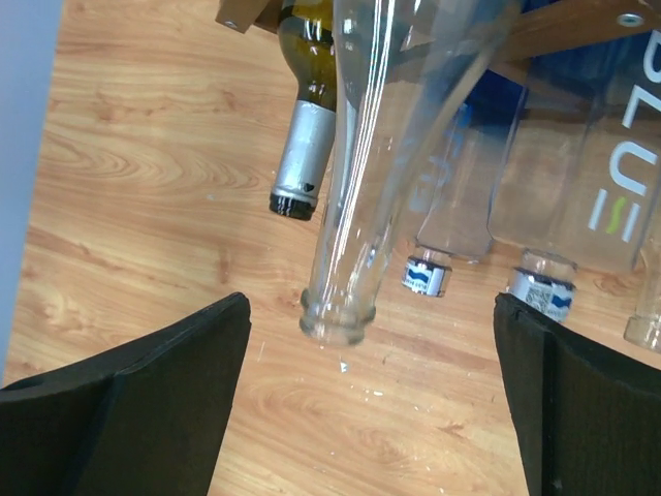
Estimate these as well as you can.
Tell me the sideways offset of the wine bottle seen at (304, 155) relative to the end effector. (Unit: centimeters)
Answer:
Approximately 4.4 cm left.
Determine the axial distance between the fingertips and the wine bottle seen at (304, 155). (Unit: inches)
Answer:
About 5.0 in, forward only.
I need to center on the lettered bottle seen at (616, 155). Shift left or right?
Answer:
Right, no doubt.
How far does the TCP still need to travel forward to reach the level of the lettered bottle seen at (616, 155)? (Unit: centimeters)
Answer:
8.1 cm more.
